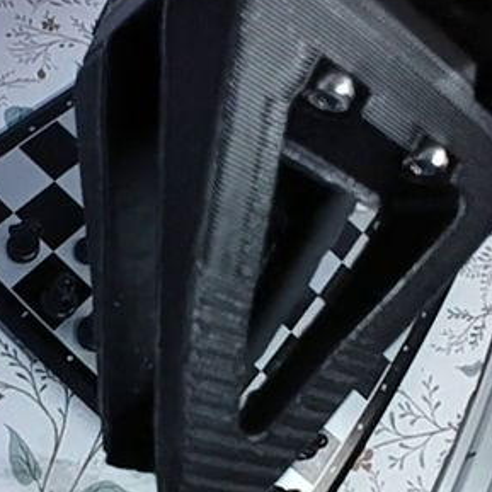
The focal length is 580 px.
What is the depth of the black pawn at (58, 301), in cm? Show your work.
Actual size ~ 2.2 cm
Edge pixels: (45, 314), (76, 284)
Apparent size = sqrt((76 - 45)**2 + (314 - 284)**2) = 43 px
Distance from the camera = focal length * actual size / apparent size = 580 * 2.2 / 43 = 29.7 cm
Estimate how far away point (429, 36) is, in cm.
7.5
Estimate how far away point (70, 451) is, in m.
0.277
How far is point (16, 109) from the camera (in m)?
0.359
